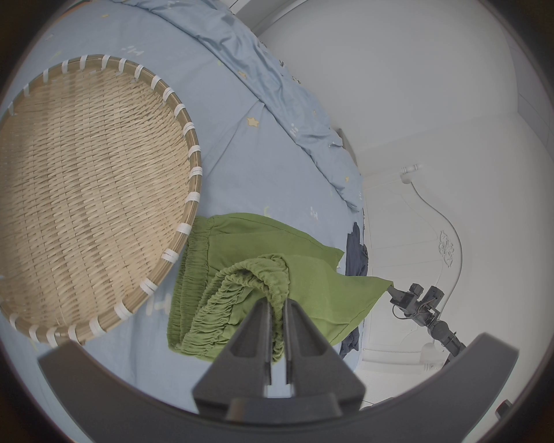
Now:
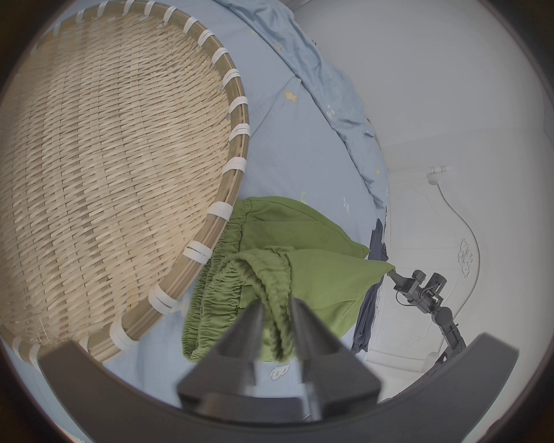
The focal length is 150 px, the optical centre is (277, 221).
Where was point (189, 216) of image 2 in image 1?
[166, 233]
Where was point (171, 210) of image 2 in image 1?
[153, 230]
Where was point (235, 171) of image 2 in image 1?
[192, 202]
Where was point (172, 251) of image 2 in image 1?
[155, 258]
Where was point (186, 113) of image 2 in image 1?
[159, 156]
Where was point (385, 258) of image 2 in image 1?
[365, 259]
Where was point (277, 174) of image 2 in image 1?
[239, 194]
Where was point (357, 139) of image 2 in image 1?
[323, 151]
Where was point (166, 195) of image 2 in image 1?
[149, 220]
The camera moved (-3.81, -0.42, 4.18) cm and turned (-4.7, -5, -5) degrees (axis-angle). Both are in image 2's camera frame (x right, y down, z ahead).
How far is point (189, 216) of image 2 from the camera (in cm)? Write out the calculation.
In image 1: (166, 233)
Lens distortion: too large to triangulate
Depth ≈ 10.1 cm
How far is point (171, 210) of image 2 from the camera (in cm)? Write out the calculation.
In image 1: (153, 230)
Lens distortion: too large to triangulate
Depth ≈ 10.2 cm
